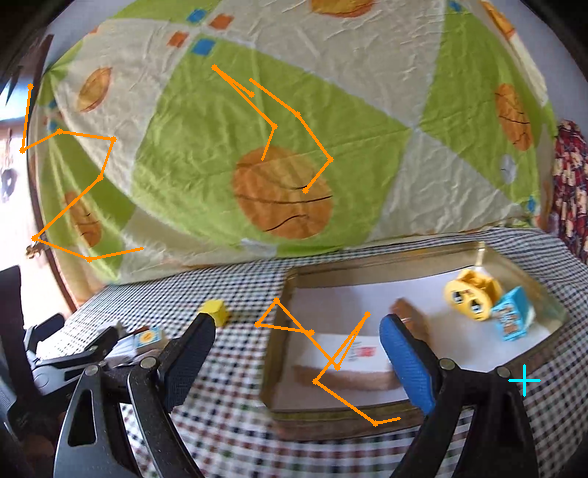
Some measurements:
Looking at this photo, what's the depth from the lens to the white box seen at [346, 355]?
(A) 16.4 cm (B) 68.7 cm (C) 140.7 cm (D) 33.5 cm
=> A
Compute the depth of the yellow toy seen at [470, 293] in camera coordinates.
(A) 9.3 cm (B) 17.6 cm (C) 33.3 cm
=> B
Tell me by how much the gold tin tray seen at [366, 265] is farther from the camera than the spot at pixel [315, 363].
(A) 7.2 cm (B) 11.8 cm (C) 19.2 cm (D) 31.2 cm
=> B
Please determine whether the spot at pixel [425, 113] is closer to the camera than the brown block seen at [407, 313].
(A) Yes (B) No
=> B
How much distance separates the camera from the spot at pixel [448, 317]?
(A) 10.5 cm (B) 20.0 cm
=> B
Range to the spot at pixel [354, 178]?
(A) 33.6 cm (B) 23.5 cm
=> A
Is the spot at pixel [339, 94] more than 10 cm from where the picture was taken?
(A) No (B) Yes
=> B
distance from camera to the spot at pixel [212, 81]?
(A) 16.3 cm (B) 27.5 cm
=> B
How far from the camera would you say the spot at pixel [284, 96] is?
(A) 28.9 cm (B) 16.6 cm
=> A
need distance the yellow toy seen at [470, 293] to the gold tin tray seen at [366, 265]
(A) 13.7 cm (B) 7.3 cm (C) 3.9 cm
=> A
